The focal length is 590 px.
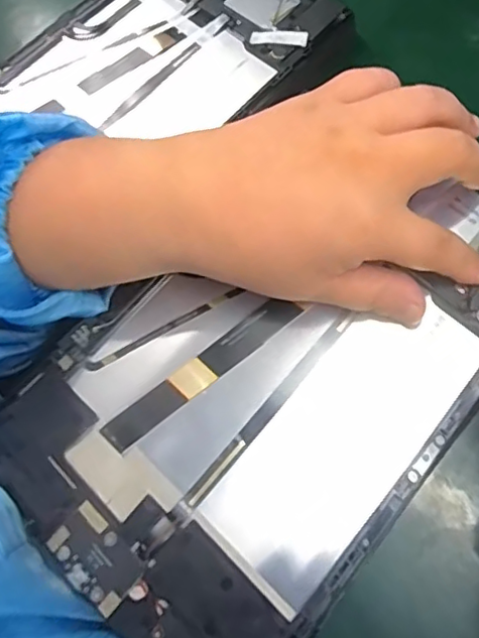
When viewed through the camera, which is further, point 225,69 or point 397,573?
point 225,69

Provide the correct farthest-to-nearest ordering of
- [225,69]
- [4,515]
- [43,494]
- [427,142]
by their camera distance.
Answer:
[225,69], [43,494], [4,515], [427,142]

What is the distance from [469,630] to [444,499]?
1.98 inches

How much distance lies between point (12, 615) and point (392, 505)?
0.434 ft

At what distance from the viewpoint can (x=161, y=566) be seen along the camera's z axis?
9.51 inches

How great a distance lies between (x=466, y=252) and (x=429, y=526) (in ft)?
0.42

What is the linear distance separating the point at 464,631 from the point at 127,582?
0.471 feet

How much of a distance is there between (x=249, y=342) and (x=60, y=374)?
82 millimetres

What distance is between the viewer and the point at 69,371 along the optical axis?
0.27 meters

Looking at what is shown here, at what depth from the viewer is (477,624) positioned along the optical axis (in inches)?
10.57

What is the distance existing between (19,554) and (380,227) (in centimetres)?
17.0

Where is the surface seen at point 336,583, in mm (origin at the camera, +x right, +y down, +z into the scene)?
(37, 92, 231)

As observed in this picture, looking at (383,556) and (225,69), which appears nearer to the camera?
(383,556)

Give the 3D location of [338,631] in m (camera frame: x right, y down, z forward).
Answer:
(0.045, 0.128, 0.276)

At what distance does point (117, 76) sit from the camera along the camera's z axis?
35.0 centimetres

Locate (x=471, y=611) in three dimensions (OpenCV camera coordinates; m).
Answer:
(0.102, 0.121, 0.270)

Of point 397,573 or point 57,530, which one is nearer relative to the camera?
point 57,530

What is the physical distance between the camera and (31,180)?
235mm

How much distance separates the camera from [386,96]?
0.709 ft

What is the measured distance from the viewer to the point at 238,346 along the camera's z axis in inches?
10.33

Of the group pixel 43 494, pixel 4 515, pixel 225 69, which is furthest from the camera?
pixel 225 69

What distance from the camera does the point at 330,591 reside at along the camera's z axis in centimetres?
23.0

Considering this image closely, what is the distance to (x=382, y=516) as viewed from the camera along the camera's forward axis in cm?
23.4
